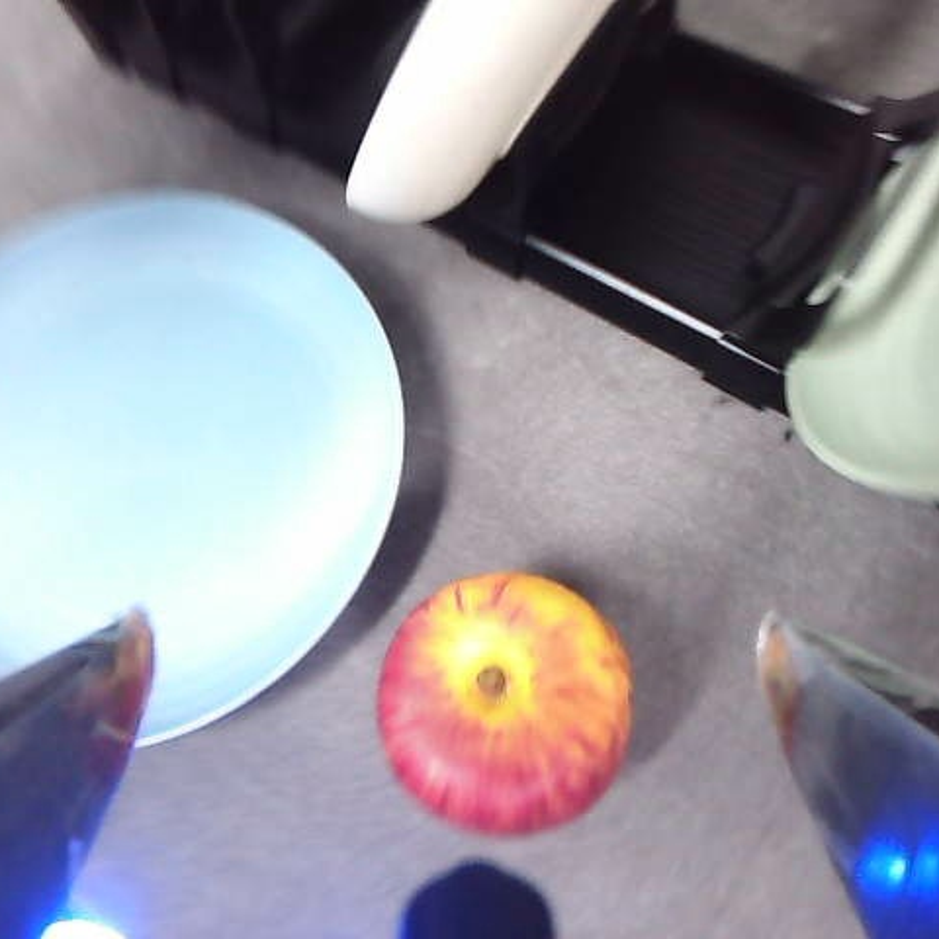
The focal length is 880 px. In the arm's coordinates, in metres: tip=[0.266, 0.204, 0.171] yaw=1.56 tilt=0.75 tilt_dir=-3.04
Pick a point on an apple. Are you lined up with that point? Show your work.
Apple: pixel (501, 703)
Going straight down, the gripper lands at: (497, 708)
Offset right in the image ≈ 0.001 m
Offset up in the image ≈ 0.002 m
Image right, in the arm's axes = (cos(yaw), sin(yaw)) = (cos(1.56), sin(1.56)) = (0.011, 1.000)
Image up, in the arm's axes = (-sin(yaw), cos(yaw)) = (-1.000, 0.011)
Move = offset right * image right + offset up * image up = 0.001 * (0.011, 1.000) + 0.002 * (-1.000, 0.011) = (-0.002, 0.001) m
Goal = tip + move = (0.266, 0.204) + (-0.002, 0.001) = (0.264, 0.205) m
Distance to move = sqrt((-0.002)^2 + 0.001^2) = 0.002 m
Lined up (within 0.02 m)? 0.002 < 0.02, so yes
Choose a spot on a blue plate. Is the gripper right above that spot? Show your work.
Blue plate: pixel (114, 460)
Going straight down, the gripper lands at: (497, 708)
Offset right in the image ≈ -0.143 m
Offset up in the image ≈ 0.093 m
Image right, in the arm's axes = (cos(yaw), sin(yaw)) = (cos(1.56), sin(1.56)) = (0.011, 1.000)
Image up, in the arm's axes = (-sin(yaw), cos(yaw)) = (-1.000, 0.011)
Move = offset right * image right + offset up * image up = -0.143 * (0.011, 1.000) + 0.093 * (-1.000, 0.011) = (-0.095, -0.142) m
Goal = tip + move = (0.266, 0.204) + (-0.095, -0.142) = (0.171, 0.062) m
Distance to move = sqrt((-0.095)^2 + (-0.142)^2) = 0.171 m
Lined up (within 0.02 m)? 0.171 >= 0.02, so no
